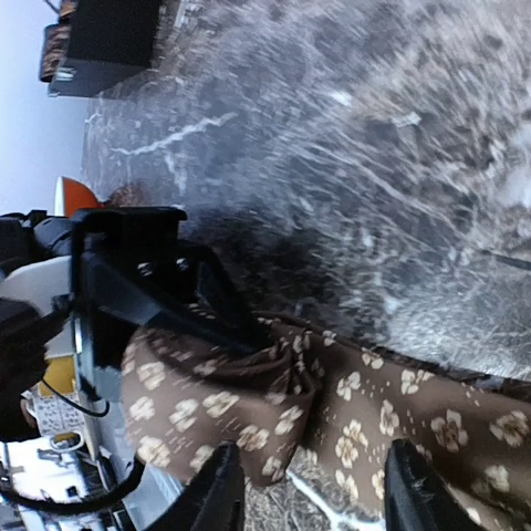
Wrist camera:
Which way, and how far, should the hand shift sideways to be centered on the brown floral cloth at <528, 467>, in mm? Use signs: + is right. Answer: 52
